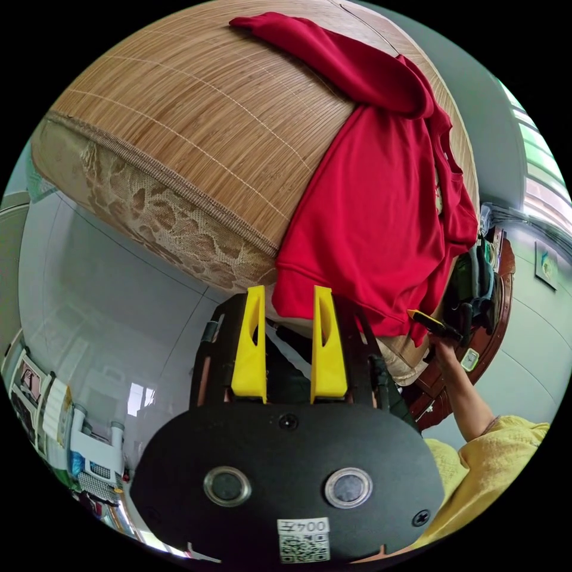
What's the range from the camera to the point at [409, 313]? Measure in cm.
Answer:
From the lens, the point at [409, 313] is about 41.1 cm away.
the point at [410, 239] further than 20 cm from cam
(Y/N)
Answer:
Y
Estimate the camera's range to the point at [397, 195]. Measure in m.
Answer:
The point at [397, 195] sits 0.233 m from the camera.
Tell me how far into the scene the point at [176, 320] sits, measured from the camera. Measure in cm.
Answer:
From where the picture was taken, the point at [176, 320] is about 71.7 cm away.
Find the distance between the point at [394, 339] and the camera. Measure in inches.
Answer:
From the viewpoint of this photo, the point at [394, 339] is 18.9 in away.
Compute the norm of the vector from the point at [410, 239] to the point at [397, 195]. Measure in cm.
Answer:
The real-world distance between the point at [410, 239] and the point at [397, 195] is approximately 10.7 cm.
